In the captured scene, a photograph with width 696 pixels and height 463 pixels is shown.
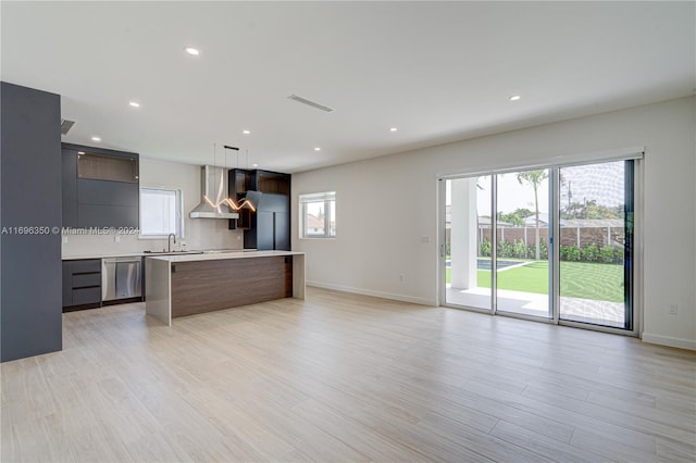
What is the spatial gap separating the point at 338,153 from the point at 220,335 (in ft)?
12.9

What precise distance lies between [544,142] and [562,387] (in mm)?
3366

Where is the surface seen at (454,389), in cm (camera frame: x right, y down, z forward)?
(89, 133, 272)

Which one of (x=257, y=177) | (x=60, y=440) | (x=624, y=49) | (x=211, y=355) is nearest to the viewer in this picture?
(x=60, y=440)

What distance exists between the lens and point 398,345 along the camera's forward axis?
12.5ft

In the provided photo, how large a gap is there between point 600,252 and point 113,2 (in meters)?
5.77

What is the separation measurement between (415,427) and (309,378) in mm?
1100

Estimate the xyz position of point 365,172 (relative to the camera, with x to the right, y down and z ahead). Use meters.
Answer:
(0.39, -1.27, 6.96)

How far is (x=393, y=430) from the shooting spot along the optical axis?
2.16 metres

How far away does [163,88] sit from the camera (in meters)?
3.44

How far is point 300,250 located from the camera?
27.9 feet

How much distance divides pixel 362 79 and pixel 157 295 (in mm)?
4344

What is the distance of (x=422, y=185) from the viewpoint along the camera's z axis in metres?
6.03

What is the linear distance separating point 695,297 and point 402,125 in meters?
4.00

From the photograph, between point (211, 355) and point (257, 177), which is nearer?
point (211, 355)

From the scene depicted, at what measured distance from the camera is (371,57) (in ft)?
9.26

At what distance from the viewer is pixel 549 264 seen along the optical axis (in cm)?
478

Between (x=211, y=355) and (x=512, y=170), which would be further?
(x=512, y=170)

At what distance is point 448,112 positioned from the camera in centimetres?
414

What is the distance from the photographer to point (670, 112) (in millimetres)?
3779

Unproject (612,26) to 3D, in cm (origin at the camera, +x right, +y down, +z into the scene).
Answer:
(196, -152, 240)

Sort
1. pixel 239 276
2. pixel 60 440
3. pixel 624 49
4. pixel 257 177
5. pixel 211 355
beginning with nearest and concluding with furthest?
pixel 60 440 → pixel 624 49 → pixel 211 355 → pixel 239 276 → pixel 257 177
